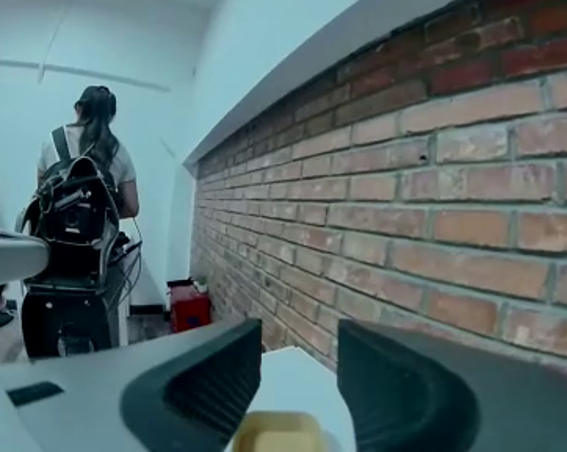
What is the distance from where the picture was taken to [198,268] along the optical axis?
5.511 feet

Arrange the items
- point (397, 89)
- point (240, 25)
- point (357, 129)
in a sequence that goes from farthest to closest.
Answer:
point (240, 25)
point (357, 129)
point (397, 89)

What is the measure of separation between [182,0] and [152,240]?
93.86 inches

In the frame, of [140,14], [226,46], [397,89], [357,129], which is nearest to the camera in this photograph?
[397,89]

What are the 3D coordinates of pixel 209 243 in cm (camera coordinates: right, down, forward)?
(-45.3, 10.8, 141.8)

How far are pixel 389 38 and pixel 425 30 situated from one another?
85 millimetres

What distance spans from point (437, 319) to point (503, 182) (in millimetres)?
213

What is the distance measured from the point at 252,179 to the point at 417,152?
2.164 feet

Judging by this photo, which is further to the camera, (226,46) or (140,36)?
(140,36)

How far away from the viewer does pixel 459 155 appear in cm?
27.5

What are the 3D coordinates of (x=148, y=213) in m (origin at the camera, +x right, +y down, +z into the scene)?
(-1.179, -0.094, 1.918)

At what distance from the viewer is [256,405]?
35.6cm

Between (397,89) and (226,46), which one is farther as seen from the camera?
(226,46)

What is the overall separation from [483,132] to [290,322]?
0.603m

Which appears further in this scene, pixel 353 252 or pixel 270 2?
pixel 270 2

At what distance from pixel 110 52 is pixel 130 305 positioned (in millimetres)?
2275

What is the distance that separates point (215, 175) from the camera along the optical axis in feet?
4.638

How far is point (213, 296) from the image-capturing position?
4.216 ft

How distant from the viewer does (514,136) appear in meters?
0.208

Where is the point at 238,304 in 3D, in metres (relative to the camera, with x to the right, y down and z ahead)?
(-0.184, 0.322, 0.949)

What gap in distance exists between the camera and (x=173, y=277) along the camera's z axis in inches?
79.28

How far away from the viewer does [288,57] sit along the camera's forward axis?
440mm

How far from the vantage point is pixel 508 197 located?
0.220 meters
